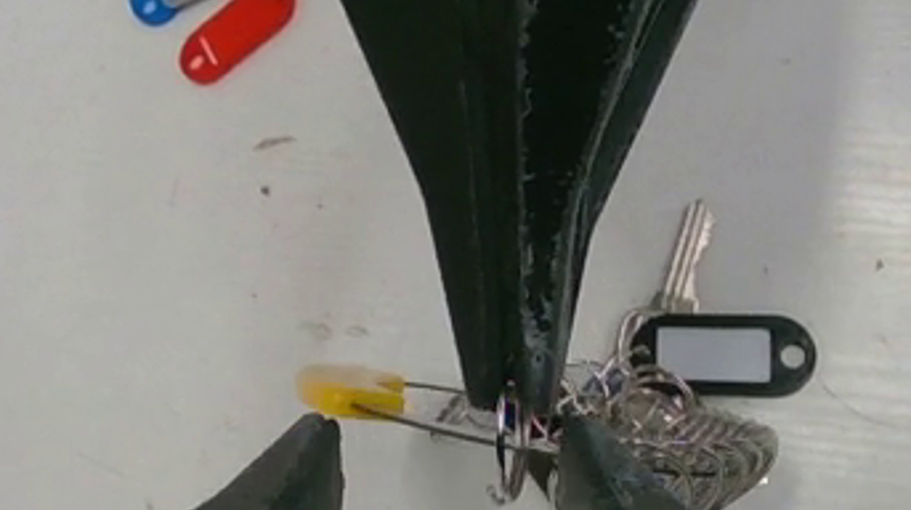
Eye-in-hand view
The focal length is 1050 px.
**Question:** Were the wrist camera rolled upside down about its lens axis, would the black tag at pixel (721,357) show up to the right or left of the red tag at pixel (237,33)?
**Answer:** Left.

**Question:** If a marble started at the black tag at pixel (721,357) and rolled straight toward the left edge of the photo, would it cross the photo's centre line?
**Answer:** Yes.

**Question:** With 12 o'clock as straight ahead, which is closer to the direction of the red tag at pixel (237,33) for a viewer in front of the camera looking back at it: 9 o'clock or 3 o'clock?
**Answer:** 3 o'clock.

